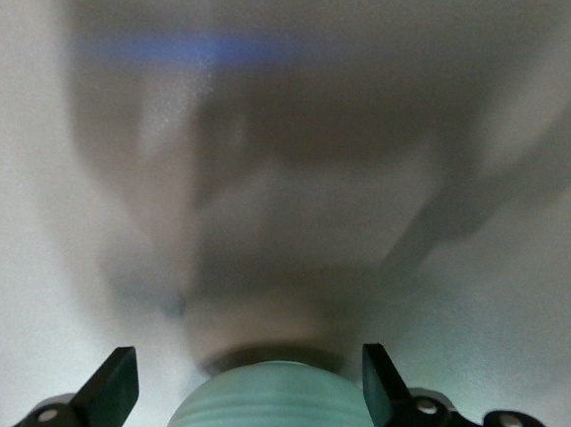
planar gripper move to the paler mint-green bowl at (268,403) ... 0.007 m right, 0.021 m down
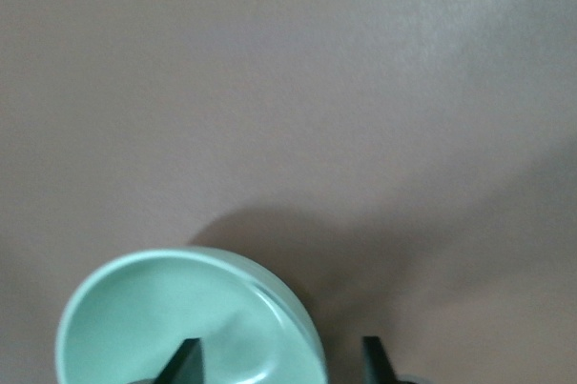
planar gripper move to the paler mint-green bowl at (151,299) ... 0.070 m left, 0.013 m up
